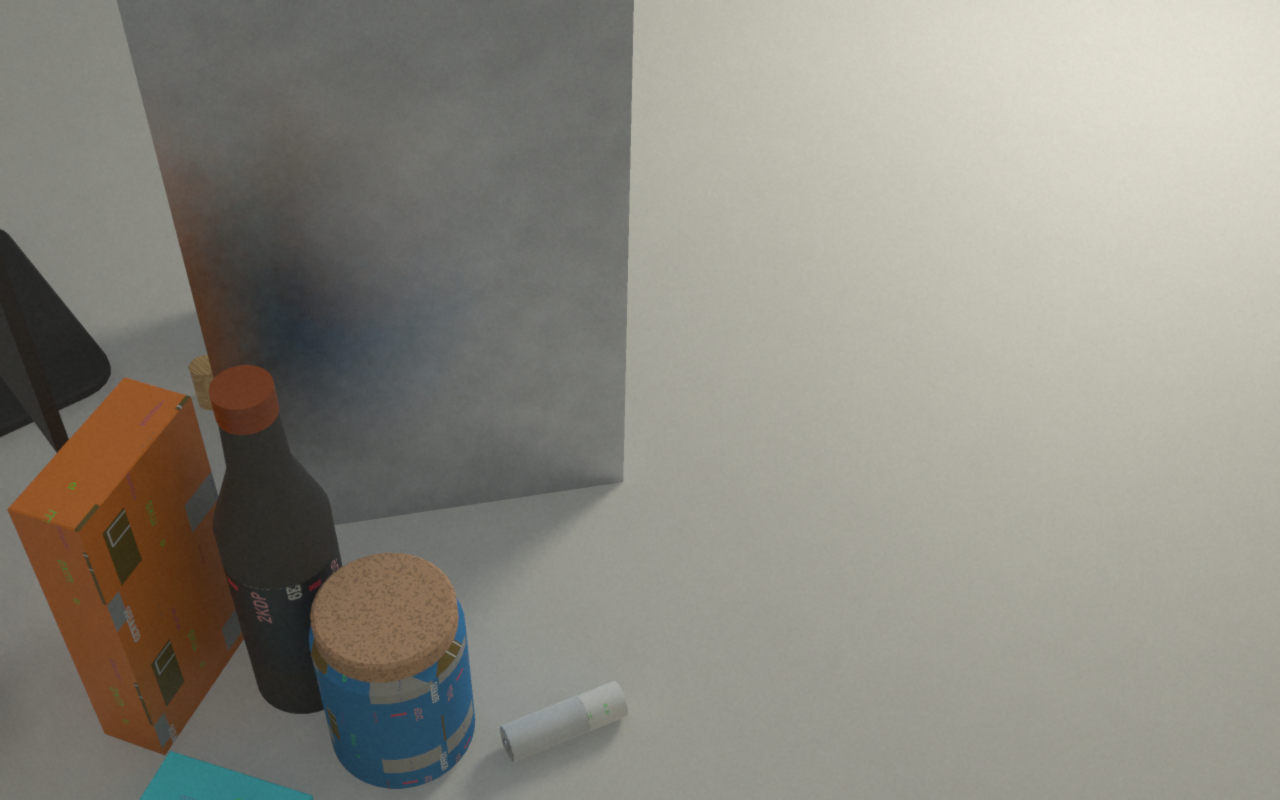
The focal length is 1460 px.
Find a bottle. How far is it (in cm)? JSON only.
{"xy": [270, 537], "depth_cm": 72.5}
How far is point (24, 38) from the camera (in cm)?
132.2
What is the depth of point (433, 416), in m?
0.878
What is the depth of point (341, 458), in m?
0.886
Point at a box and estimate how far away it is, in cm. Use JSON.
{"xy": [134, 562], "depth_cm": 72.3}
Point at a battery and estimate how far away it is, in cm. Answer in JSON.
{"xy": [563, 721], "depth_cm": 80.6}
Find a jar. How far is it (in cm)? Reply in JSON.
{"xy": [393, 669], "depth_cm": 71.7}
